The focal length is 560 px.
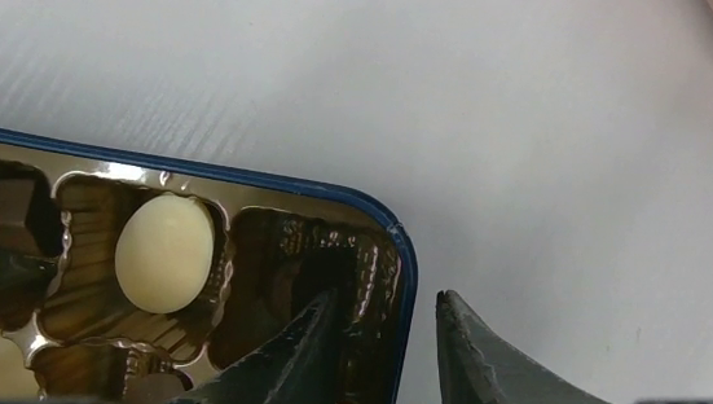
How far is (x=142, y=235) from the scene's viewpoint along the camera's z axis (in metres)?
0.15

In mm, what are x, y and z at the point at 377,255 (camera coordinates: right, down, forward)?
(5, 14, 139)

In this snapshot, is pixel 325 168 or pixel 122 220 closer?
pixel 122 220

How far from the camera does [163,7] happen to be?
0.619 ft

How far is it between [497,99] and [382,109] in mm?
38

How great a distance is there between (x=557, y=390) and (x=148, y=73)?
0.533 ft

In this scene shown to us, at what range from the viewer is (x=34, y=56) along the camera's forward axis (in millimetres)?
191

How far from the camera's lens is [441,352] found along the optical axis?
0.424ft

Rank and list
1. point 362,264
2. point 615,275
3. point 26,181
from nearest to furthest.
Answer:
1. point 362,264
2. point 26,181
3. point 615,275

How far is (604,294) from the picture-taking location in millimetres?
182

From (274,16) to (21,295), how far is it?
0.11 meters

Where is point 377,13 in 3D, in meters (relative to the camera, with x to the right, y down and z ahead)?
(0.007, -0.061, 0.186)

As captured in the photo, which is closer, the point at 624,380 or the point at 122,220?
the point at 122,220

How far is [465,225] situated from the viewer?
7.26 inches

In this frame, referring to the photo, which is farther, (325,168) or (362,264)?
(325,168)

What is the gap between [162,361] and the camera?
14.2 cm

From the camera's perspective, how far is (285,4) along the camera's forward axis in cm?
18.7

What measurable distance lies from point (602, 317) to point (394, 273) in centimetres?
8.9

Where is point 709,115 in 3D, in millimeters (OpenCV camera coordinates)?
(118, -29, 181)

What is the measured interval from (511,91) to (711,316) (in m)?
0.10

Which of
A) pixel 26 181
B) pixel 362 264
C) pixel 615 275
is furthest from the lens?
pixel 615 275

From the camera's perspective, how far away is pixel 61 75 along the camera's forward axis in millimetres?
190

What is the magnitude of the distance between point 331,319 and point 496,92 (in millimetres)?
100
